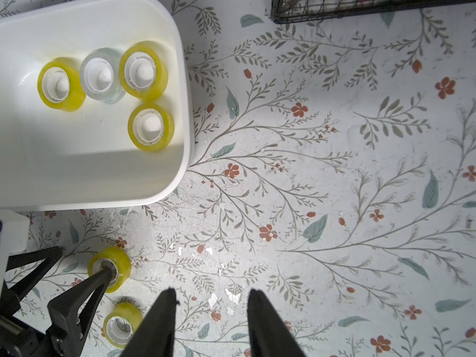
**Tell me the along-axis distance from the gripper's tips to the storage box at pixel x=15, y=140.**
19.3 centimetres

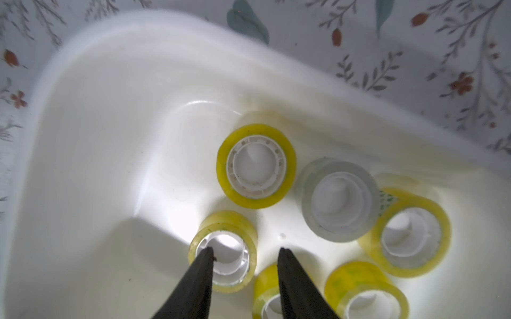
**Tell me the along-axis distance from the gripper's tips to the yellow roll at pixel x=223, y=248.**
2.6 centimetres

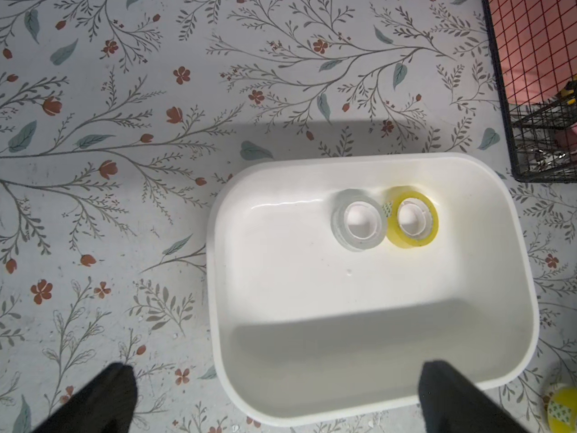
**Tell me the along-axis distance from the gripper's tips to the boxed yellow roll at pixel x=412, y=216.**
19.3 centimetres

